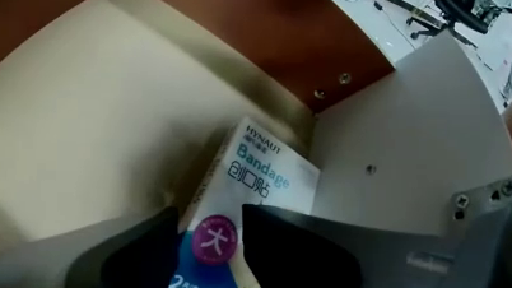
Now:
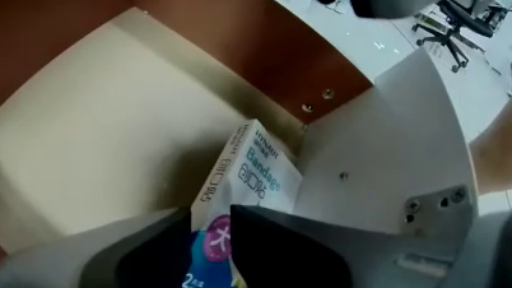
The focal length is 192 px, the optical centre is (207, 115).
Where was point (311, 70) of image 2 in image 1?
[327, 51]
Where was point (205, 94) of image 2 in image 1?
[207, 78]
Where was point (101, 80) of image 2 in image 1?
[85, 58]
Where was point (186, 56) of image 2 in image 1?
[185, 34]
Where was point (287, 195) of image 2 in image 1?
[301, 192]
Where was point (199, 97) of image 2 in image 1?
[200, 79]
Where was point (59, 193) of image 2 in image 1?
[33, 192]
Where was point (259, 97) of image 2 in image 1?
[266, 81]
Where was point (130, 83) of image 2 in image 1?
[120, 62]
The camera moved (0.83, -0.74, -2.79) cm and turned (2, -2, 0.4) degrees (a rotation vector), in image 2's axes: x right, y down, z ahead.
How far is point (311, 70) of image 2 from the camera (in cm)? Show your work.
Match in image 1: (327, 51)
Lens distortion: too large to triangulate
Estimated depth: about 17.7 cm
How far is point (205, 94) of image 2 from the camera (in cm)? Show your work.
Match in image 1: (207, 78)
Lens distortion: small
With the camera's turn undone = (207, 78) rotated by (-2, 2, -0.4) degrees = (213, 85)
Disparity in y = 85 - 94 = -9 px, too small to triangulate
Estimated depth: about 20.8 cm
